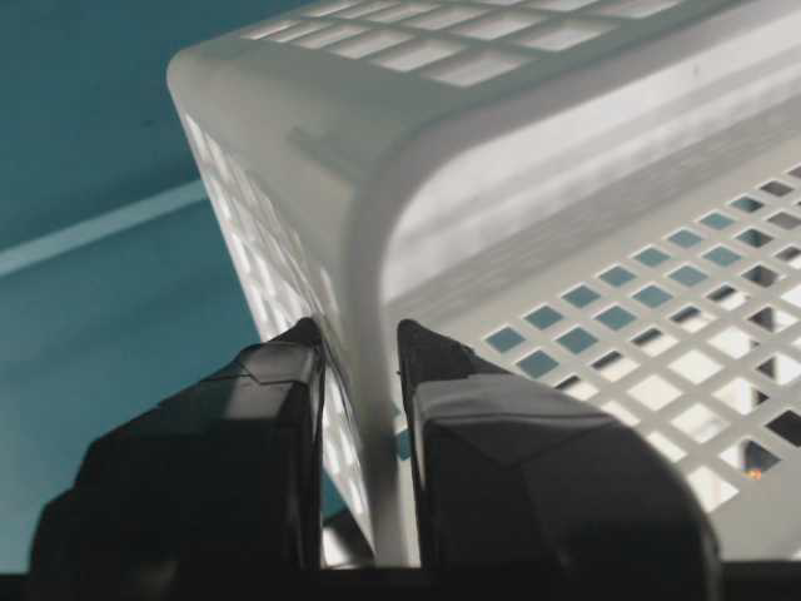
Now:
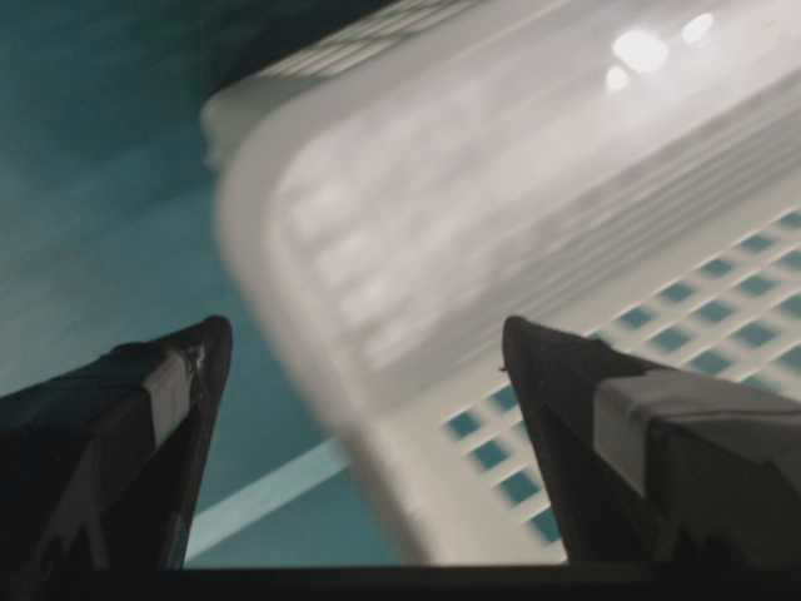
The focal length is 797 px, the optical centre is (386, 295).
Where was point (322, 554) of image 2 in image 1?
[61, 297]
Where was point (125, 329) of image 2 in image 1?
out of view
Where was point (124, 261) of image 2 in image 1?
out of view
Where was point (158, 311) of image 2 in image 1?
out of view
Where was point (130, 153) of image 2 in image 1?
out of view
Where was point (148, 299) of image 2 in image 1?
out of view
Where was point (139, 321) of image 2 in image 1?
out of view
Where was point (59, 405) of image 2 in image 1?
on the gripper
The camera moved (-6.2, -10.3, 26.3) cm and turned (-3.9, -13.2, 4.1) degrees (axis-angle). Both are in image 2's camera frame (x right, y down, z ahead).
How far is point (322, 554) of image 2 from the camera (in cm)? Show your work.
Match in image 1: (61, 297)
Lens distortion: small
Without the rotation = (61, 297) rotated by (3.9, 13.2, -4.1) degrees = (259, 260)
Shift in y = 260 - 554 = -294 px
Pixels from centre = 260 - 295 = -35 px
Depth = (focal length · move down - pixels from centre · move ahead) / shift = (797 · (-10.3) - (-35) · 26.3) / (-294) = (-8209.1 - (-920.5)) / (-294) = -7288.6 / (-294) = 24.8 cm
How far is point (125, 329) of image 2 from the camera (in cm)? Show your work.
Match in image 1: out of view, so can't triangulate
Depth by eye ≈ 20.6 cm
